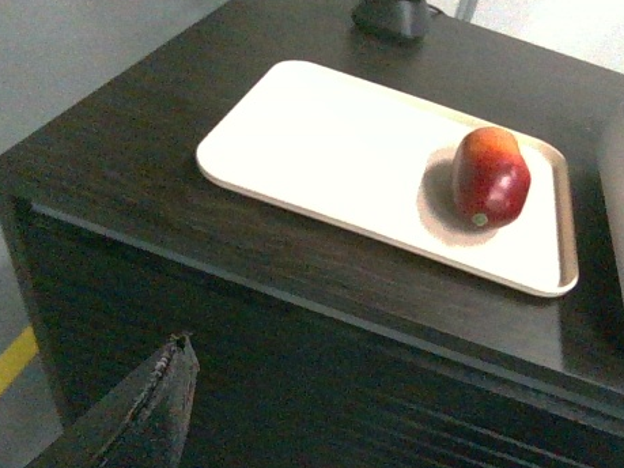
Edge to edge, the mango spans 5.9 cm.
Looking through the camera, the mango is about 40.5 cm away.
